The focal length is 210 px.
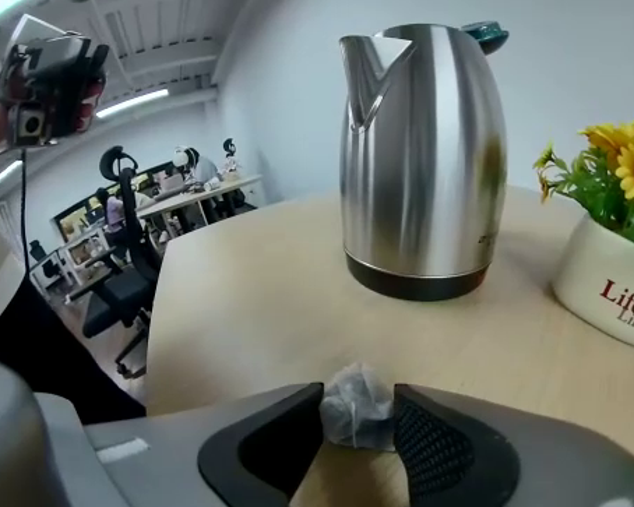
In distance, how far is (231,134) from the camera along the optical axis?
12.304 feet

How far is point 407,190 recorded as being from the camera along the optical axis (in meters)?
0.132

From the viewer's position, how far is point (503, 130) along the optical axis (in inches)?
4.37

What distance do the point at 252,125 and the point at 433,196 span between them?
3.183m

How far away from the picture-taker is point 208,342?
159 millimetres

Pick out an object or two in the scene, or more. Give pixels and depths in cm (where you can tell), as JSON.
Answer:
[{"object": "tea bag", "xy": [358, 408]}, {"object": "steel teapot", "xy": [423, 155], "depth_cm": 11.9}]

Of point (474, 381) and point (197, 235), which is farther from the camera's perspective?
point (197, 235)

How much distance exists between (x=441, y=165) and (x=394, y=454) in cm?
17.2

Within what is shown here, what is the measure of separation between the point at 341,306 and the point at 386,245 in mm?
62

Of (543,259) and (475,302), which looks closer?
(475,302)

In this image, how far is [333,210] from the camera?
0.434 m

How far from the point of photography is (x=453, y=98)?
0.103 m

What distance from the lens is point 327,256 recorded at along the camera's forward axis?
25.5 centimetres

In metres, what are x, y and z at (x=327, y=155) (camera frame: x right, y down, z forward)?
(0.062, -0.733, 1.545)

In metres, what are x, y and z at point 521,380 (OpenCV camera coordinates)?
(0.118, 0.072, 0.074)

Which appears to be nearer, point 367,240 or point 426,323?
point 426,323

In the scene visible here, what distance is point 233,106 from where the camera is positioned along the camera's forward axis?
10.077 ft

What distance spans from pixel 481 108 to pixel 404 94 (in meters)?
0.053
